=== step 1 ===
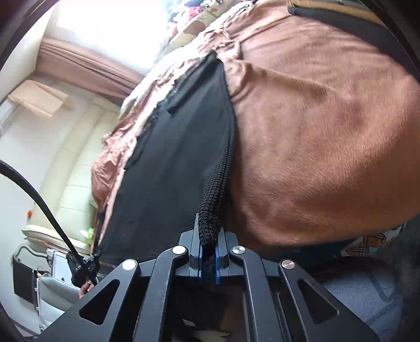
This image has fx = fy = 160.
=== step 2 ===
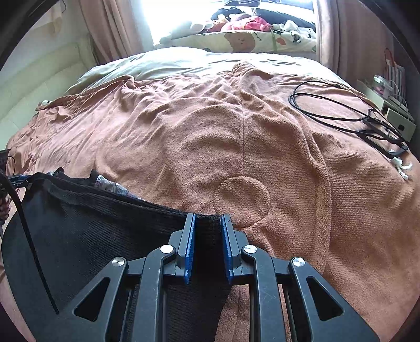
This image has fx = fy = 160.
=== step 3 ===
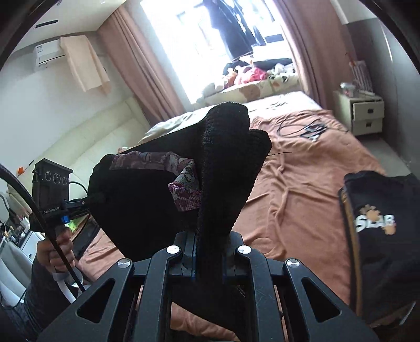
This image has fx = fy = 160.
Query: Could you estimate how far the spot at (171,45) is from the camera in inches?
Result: 62.0 inches
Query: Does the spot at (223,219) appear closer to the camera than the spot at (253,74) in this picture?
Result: yes
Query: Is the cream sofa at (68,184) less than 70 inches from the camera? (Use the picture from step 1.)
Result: yes
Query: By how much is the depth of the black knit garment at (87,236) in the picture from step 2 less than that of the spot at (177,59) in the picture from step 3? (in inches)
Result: 61.8 inches
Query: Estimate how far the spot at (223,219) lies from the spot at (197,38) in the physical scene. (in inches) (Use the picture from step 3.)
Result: 91.1 inches
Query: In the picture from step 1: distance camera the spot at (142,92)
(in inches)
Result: 38.6 inches
